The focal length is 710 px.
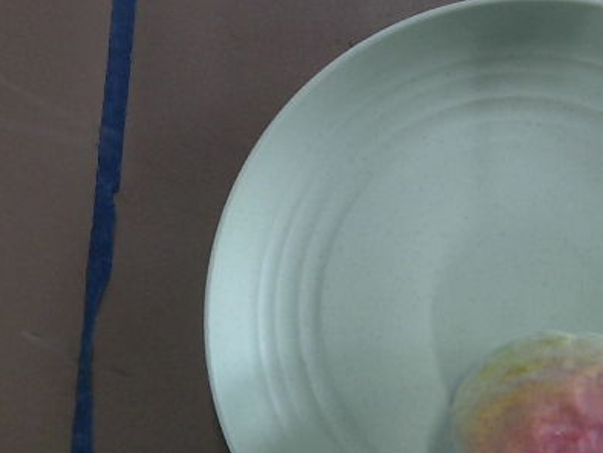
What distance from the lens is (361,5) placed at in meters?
0.281

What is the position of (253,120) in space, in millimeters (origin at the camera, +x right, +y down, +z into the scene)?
(-19, -43, 286)

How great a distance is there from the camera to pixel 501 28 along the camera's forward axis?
9.92 inches

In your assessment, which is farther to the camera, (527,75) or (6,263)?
(6,263)

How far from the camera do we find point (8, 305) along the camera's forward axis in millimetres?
297

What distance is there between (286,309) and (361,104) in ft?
0.274

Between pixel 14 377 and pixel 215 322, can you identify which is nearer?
pixel 215 322

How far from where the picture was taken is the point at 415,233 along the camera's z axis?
273 mm

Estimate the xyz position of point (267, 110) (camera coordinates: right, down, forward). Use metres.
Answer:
(-0.014, -0.047, 0.285)

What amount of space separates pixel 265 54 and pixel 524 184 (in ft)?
0.376

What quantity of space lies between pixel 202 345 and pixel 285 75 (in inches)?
4.47

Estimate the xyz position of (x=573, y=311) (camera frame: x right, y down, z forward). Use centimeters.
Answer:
(10.3, 3.2, 26.6)

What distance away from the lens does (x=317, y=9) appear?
28.3cm

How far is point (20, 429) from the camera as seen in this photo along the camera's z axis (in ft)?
0.970

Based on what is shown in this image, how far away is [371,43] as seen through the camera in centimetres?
24.8

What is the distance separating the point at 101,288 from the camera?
29.2 cm

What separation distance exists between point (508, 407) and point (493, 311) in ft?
0.176

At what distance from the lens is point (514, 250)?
0.268 meters

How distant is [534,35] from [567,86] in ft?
0.078

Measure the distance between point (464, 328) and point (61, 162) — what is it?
0.176 m

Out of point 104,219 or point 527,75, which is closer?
point 527,75
